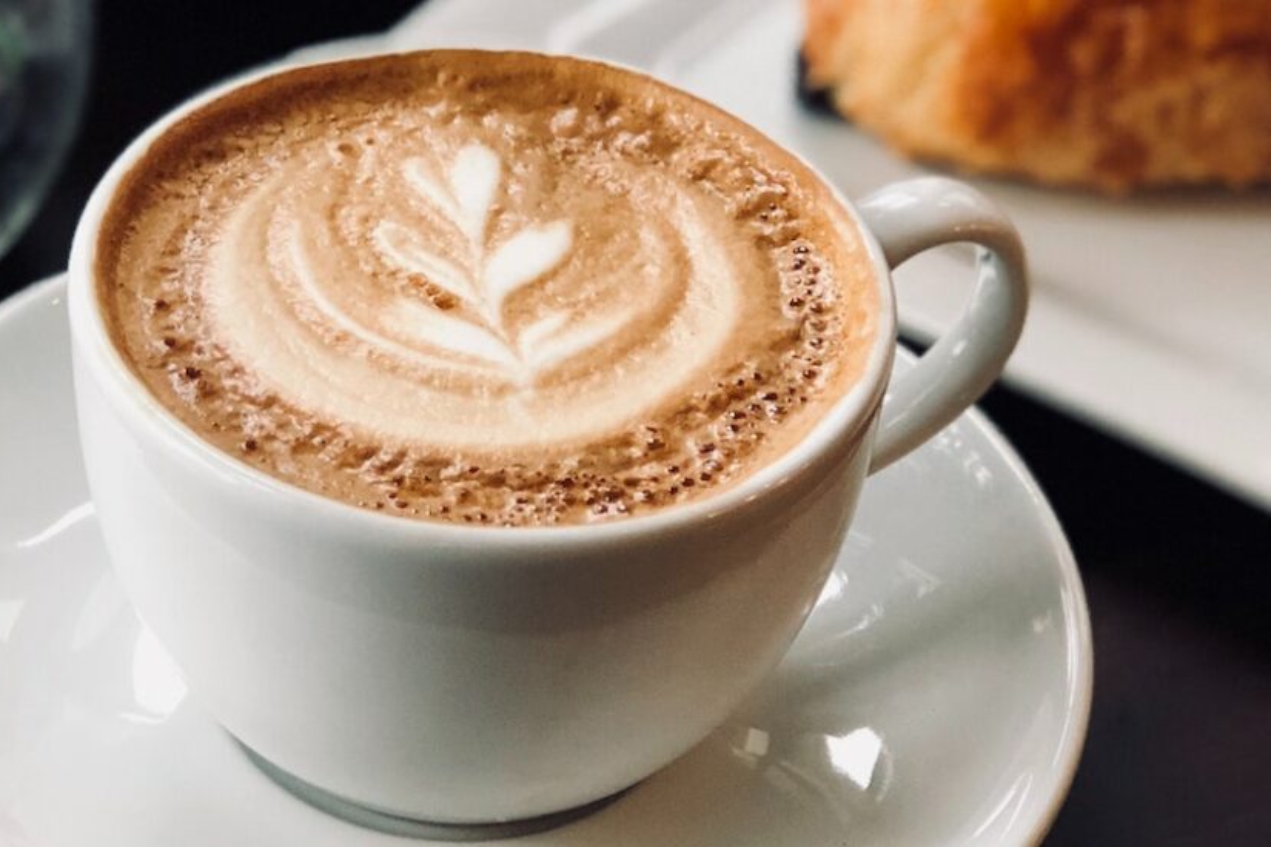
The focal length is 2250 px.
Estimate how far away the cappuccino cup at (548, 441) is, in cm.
26.0
